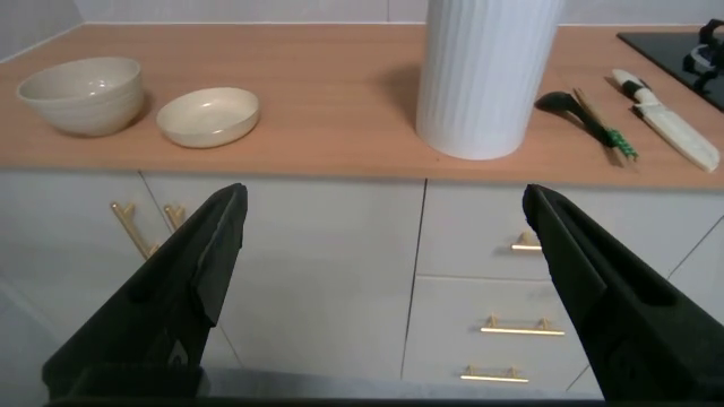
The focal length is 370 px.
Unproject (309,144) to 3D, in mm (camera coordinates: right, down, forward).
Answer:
(-67, -75, 475)

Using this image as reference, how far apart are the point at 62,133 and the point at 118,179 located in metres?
0.10

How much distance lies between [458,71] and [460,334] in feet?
1.83

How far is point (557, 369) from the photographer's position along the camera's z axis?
86.1 cm

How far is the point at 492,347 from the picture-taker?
0.79 metres

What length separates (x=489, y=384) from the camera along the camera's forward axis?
963mm

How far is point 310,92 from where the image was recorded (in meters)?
0.59

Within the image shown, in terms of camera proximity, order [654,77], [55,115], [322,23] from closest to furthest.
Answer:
[55,115] < [654,77] < [322,23]

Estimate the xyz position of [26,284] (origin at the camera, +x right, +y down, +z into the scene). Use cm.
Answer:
(-69.2, 16.9, 75.2)

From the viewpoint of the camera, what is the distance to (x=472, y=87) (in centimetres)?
38.8

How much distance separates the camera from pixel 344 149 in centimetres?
46.2

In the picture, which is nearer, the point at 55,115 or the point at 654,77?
the point at 55,115

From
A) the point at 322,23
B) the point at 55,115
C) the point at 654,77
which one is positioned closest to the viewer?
the point at 55,115

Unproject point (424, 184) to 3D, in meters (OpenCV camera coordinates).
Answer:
(0.080, -0.023, 0.471)

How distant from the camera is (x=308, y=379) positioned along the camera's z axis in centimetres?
101.2

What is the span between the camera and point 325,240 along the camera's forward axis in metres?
0.56

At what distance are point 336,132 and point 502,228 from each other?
10.61 inches

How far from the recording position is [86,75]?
0.53 m

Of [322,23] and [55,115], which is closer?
[55,115]

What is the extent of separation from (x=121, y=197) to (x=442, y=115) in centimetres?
46.2

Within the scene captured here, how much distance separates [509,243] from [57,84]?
2.250 feet

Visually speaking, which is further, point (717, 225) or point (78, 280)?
point (78, 280)

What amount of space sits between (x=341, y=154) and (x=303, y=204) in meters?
0.10
